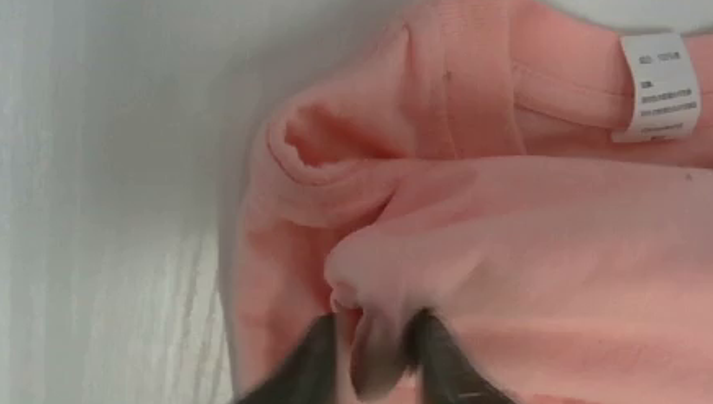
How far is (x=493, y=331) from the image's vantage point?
5.84 inches

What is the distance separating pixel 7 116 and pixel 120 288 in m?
0.046

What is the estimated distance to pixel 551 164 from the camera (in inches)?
6.74

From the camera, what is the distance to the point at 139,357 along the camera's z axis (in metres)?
0.177

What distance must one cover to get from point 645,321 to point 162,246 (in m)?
0.114

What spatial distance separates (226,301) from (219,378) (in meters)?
0.023

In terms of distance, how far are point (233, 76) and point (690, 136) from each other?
5.78 inches

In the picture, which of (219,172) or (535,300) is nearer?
(535,300)

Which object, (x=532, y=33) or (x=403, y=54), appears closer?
(x=403, y=54)

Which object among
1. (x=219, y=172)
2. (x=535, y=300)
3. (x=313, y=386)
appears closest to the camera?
(x=313, y=386)

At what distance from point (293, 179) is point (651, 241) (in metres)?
0.081

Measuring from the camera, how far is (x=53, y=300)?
6.51 inches

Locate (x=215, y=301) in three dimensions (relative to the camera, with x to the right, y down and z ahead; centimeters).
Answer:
(-3.6, 2.6, 18.1)

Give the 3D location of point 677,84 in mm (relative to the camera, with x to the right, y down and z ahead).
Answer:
(96, -35, 208)

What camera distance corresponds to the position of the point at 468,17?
17.0 centimetres

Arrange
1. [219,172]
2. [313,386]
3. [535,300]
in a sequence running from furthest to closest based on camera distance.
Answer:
[219,172], [535,300], [313,386]

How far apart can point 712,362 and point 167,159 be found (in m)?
0.138

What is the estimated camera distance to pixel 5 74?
5.84 inches

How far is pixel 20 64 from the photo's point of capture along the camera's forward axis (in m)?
0.149

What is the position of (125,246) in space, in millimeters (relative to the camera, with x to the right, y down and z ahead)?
(-54, 11, 168)

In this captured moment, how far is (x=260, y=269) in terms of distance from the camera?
0.554ft

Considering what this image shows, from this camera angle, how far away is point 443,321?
5.72 inches

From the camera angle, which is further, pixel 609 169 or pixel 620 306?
pixel 609 169
